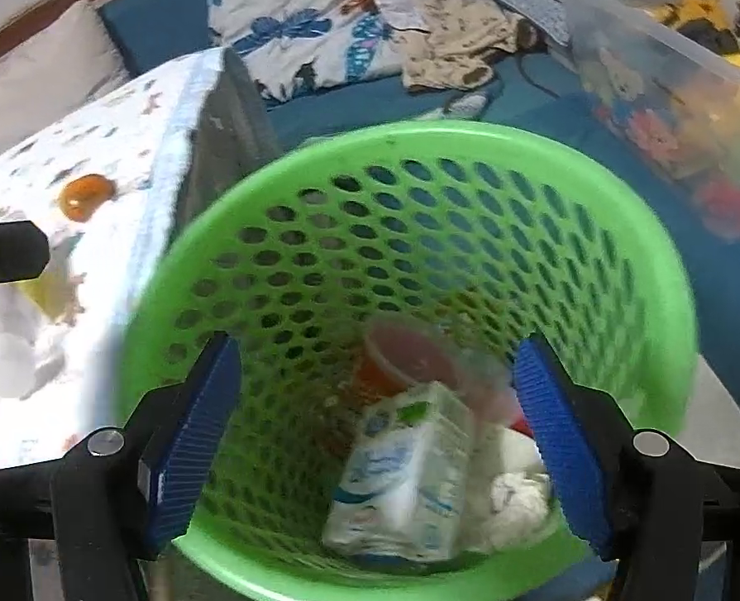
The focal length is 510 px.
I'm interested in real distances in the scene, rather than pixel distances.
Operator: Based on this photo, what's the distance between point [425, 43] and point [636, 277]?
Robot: Around 87.1 cm.
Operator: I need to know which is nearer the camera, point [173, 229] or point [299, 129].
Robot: It's point [173, 229].
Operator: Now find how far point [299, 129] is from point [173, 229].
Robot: Approximately 69.6 cm.
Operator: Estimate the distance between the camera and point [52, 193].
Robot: I'd say 43.3 cm.
